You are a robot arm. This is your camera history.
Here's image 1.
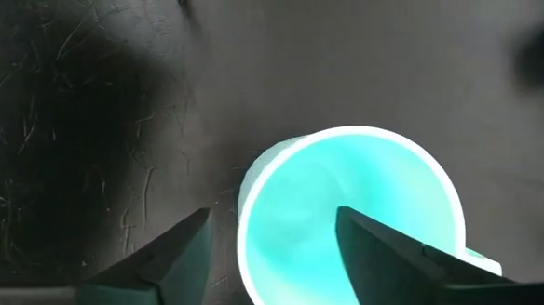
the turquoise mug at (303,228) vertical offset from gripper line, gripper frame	0.049 m down
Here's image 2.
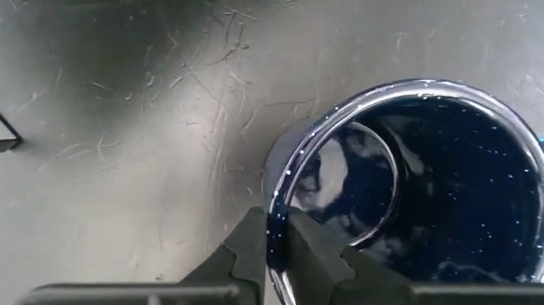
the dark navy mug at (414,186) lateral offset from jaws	0.078 m right
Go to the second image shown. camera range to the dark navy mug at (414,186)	0.159 m
